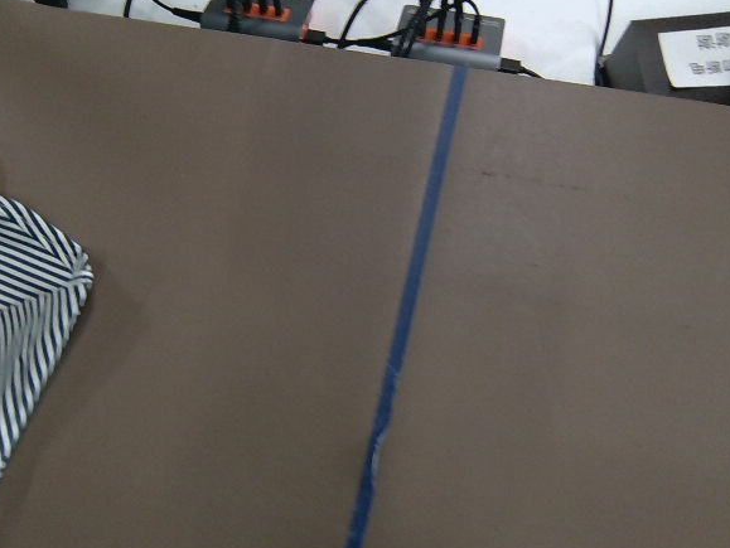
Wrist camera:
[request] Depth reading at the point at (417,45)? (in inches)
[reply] 19.9 inches, roughly.
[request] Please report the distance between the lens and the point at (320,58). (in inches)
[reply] The camera is 16.8 inches from the point at (320,58).
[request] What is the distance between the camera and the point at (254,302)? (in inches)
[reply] Its depth is about 15.1 inches.
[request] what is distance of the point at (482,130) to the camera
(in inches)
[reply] It's 16.1 inches away.
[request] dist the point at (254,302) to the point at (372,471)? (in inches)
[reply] Approximately 5.2 inches.
